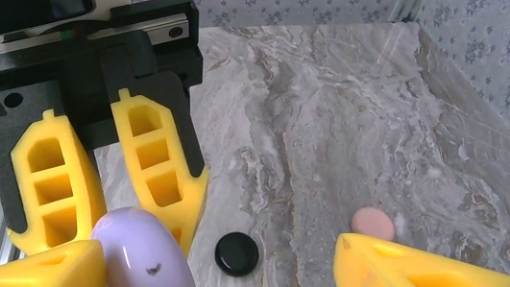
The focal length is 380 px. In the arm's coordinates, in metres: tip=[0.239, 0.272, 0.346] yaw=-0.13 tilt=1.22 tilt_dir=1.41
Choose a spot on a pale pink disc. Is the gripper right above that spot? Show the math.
Pale pink disc: pixel (370, 222)
Where the gripper would land: below the picture
Gap right in the picture ≈ 0.211 m
Gap up in the picture ≈ 0.178 m
Picture right, in the arm's axes = (cos(yaw), sin(yaw)) = (cos(-0.13), sin(-0.13)) = (0.992, -0.130)
Picture up, in the arm's axes = (-sin(yaw), cos(yaw)) = (0.130, 0.992)
Move = gap right * picture right + gap up * picture up = 0.211 * (0.992, -0.130) + 0.178 * (0.130, 0.992) = (0.232, 0.149) m
Target = tip + move = (0.239, 0.272) + (0.232, 0.149) = (0.471, 0.421) m
Length of the move = sqrt(0.232^2 + 0.149^2) = 0.276 m
Lined up (within 0.02 m)? 0.276 >= 0.02, so no
